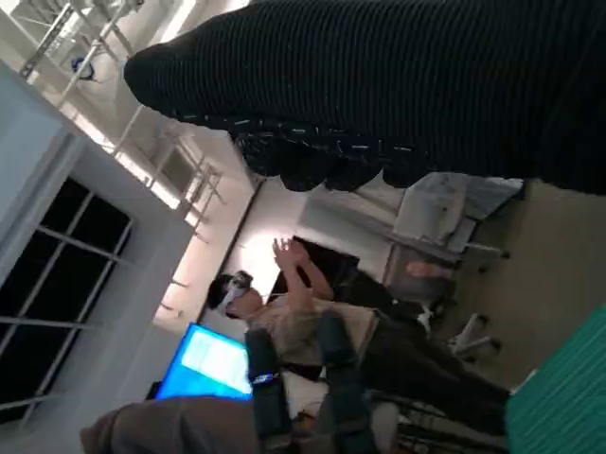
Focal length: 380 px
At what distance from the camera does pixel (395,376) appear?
158.9 centimeters

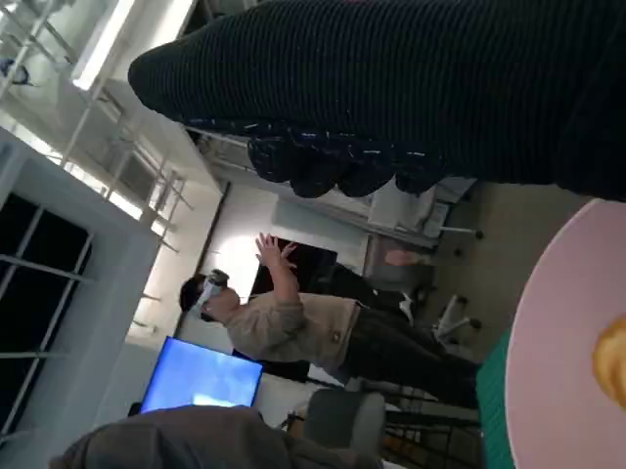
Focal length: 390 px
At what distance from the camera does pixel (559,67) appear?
6.3 centimeters

